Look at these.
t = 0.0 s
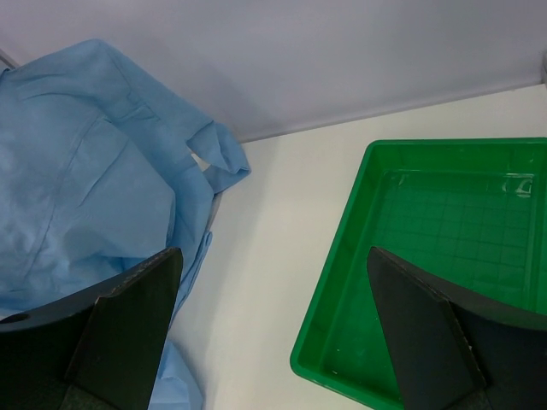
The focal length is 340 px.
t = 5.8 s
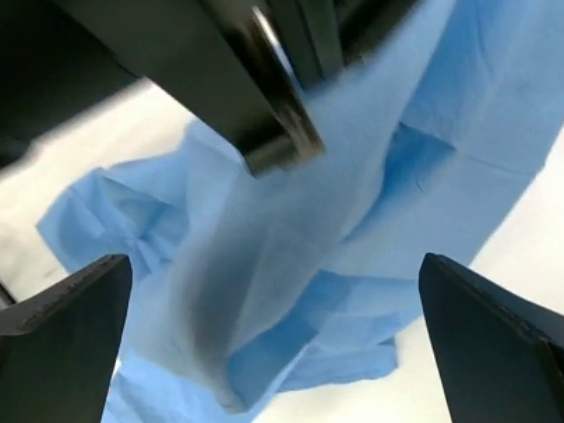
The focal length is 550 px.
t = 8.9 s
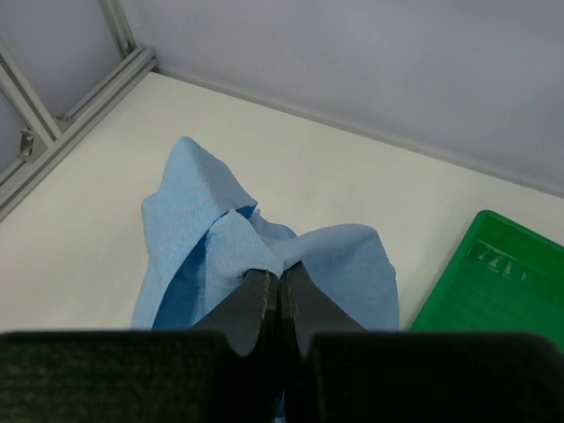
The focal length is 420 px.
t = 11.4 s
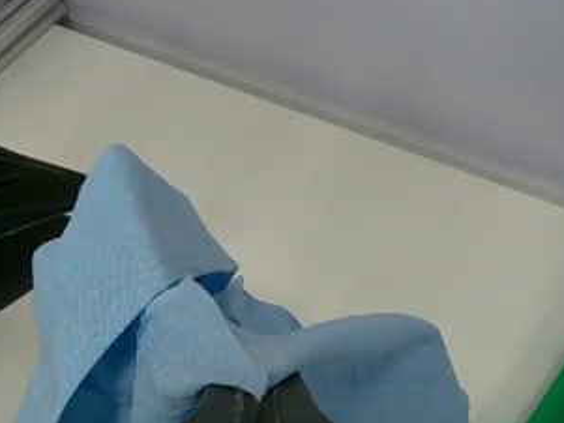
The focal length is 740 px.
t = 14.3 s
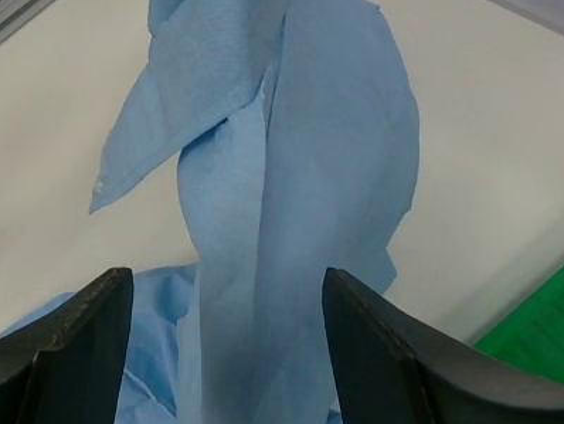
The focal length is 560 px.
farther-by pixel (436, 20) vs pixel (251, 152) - 535 mm
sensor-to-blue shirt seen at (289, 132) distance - 187 mm
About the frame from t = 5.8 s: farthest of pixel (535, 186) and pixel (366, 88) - pixel (535, 186)
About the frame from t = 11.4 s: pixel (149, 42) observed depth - 945 mm
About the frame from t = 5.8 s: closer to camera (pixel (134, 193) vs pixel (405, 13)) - pixel (405, 13)
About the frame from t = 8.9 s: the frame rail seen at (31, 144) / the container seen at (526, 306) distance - 838 mm
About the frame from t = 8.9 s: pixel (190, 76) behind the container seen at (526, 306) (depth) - 326 mm
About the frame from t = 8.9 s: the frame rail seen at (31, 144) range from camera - 732 mm
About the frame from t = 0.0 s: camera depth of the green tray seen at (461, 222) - 466 mm
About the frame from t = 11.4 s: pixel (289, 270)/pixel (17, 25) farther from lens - pixel (17, 25)
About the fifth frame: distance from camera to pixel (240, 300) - 165 mm
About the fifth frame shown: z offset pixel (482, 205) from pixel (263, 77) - 416 mm
